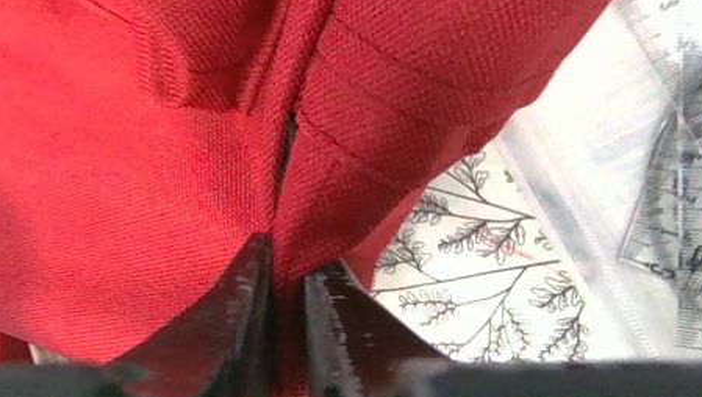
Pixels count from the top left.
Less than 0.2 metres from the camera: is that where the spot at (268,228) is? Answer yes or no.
yes

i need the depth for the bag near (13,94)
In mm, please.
approx. 168 millimetres

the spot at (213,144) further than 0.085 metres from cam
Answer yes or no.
yes

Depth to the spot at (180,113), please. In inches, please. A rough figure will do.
approx. 6 inches

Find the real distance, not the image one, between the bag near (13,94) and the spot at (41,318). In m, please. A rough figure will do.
approx. 0.06 metres

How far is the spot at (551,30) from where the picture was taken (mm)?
approx. 117 millimetres

